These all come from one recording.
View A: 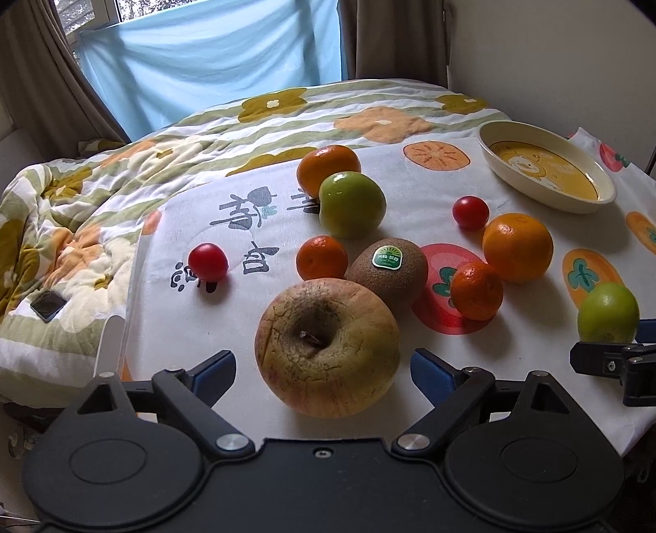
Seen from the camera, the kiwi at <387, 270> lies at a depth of 18.6 cm.
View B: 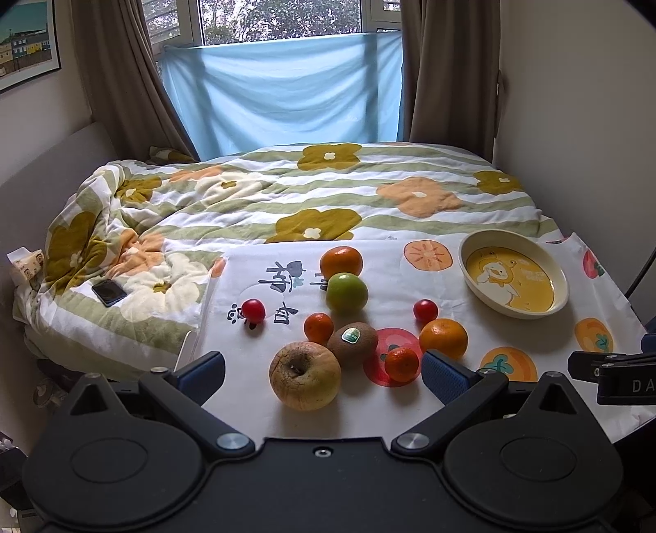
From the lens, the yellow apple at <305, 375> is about 29.0 cm away.
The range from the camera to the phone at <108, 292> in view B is 75.6 cm.
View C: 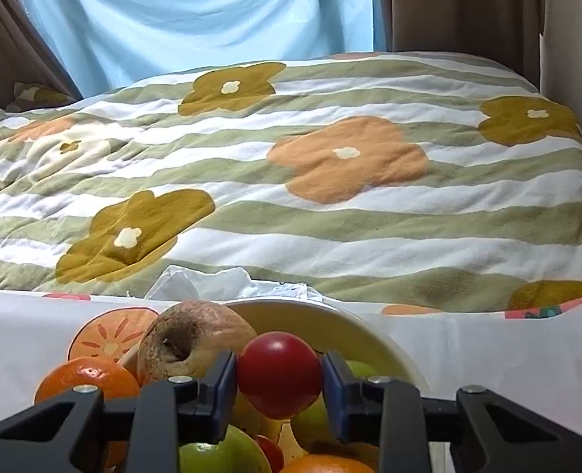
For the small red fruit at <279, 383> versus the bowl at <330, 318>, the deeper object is the bowl.
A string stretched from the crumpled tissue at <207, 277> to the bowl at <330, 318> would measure 27.5 cm.
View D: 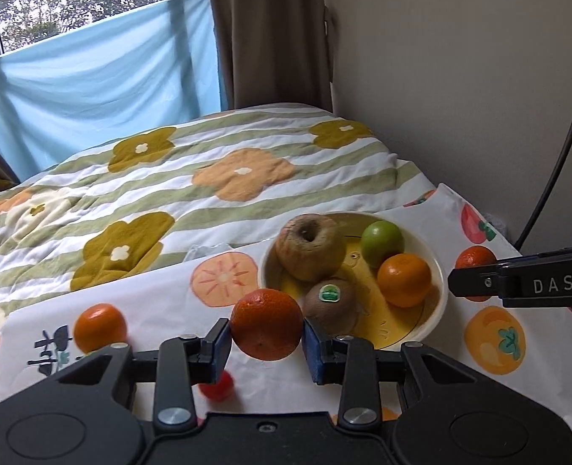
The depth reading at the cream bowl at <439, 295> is 29.7 cm.
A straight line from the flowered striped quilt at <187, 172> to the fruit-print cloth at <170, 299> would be 66.3 cm long.
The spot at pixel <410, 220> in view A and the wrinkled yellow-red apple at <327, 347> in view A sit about 17.5 cm from each other.
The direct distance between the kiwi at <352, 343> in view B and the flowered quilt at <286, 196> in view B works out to 83.6 cm.
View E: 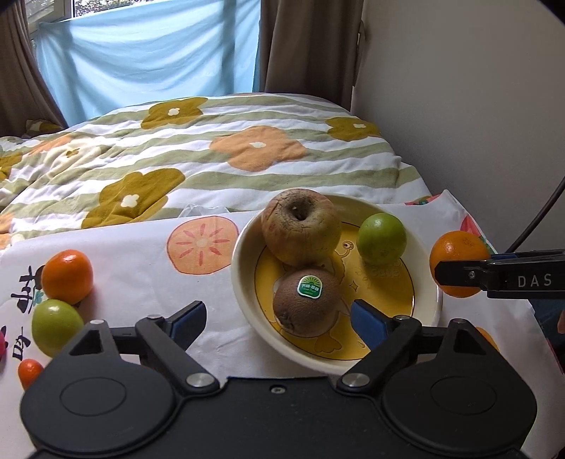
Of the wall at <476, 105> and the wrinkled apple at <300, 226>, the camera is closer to the wrinkled apple.
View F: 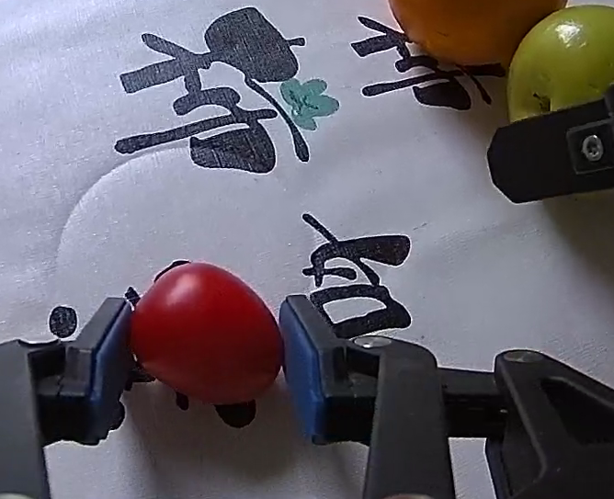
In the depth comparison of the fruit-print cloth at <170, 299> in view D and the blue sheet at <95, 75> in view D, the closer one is the fruit-print cloth.
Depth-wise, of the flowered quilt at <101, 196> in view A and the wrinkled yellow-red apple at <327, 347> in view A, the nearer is the wrinkled yellow-red apple.
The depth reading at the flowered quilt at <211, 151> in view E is 74.2 cm.
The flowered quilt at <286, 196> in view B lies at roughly 106.4 cm from the camera.
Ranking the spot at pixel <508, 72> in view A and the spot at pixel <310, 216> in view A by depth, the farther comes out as the spot at pixel <508, 72> in view A.
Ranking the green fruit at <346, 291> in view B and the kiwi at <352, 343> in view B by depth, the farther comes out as the green fruit.
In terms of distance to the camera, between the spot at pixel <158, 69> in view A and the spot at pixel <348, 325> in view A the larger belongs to the spot at pixel <158, 69> in view A.
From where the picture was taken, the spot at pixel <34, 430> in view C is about 7.2 cm away.
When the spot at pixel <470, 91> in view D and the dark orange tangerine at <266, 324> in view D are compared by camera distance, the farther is the spot at pixel <470, 91> in view D.
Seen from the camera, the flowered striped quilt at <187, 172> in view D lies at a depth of 92.9 cm.
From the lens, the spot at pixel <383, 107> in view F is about 21.8 cm away.
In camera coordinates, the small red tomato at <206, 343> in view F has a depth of 14.1 cm.
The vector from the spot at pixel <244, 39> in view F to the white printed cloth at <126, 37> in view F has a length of 4.2 cm.
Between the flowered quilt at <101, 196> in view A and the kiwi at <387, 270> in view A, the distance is 100.9 cm.
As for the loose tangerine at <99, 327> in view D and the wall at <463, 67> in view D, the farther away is the wall.
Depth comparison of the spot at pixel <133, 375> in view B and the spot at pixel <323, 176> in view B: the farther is the spot at pixel <323, 176> in view B.
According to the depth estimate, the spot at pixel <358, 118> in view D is 135.4 cm from the camera.
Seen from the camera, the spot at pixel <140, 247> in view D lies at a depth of 68.9 cm.
